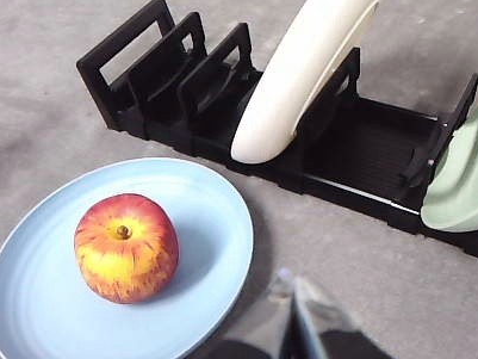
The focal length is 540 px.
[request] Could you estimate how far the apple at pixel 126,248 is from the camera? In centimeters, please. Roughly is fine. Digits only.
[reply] 35
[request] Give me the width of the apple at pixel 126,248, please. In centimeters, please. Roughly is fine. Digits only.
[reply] 7
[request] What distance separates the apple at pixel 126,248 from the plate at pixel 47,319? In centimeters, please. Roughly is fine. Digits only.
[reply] 10
